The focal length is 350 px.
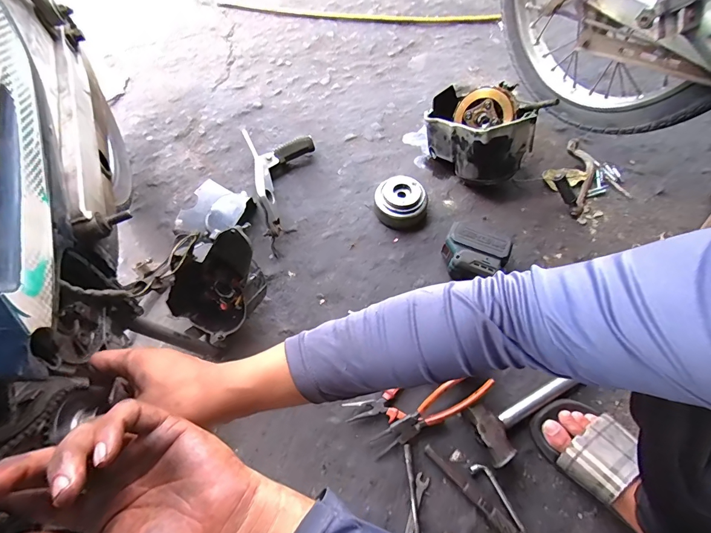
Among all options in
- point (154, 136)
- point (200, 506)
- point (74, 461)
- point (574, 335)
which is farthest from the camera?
point (154, 136)

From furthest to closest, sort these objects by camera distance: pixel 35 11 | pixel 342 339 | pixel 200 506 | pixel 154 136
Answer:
pixel 154 136 → pixel 35 11 → pixel 342 339 → pixel 200 506

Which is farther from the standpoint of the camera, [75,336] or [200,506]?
[75,336]

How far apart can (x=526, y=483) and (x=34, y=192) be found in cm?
68.8

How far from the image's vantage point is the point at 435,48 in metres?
1.013

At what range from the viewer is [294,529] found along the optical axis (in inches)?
8.51

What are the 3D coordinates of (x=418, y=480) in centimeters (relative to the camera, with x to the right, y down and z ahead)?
(9.5, 32.5, 52.7)

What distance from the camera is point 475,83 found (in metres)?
0.948

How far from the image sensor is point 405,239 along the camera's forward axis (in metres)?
0.720

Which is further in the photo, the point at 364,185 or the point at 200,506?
the point at 364,185

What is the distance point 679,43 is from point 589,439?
551 mm

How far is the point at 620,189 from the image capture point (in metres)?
0.756

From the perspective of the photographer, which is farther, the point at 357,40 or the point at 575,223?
the point at 357,40

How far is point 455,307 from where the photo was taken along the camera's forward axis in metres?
0.271

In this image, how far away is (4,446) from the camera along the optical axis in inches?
8.74

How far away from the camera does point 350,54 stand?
39.87 inches

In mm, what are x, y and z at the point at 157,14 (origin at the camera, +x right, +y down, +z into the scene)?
(-622, -791, 1094)

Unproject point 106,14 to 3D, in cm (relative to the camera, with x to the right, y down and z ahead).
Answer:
(-77.3, -78.3, 108.2)

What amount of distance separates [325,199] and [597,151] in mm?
671

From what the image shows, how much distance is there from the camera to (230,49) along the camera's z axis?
1024 mm

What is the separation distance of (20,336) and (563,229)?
2.696 ft

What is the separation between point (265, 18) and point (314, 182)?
0.689 m

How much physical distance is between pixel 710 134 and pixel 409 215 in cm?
78.9
